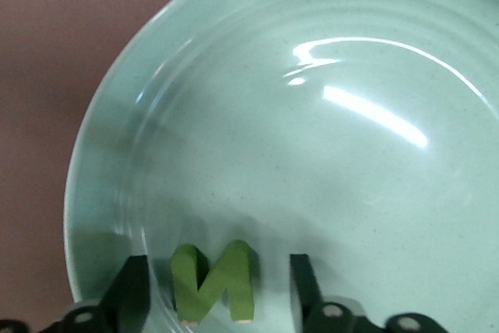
Determine the displacement, expressed in the gripper frame, that brings the fingertips to the plate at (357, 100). Give it in centimetres. Round it.
5 cm to the right; 7 cm up; 0 cm back.
I'm teleoperating. How do I nudge the gripper in its own frame to get to the green letter (centimetres)? Round it.
1 cm to the left; 0 cm down; 1 cm back.
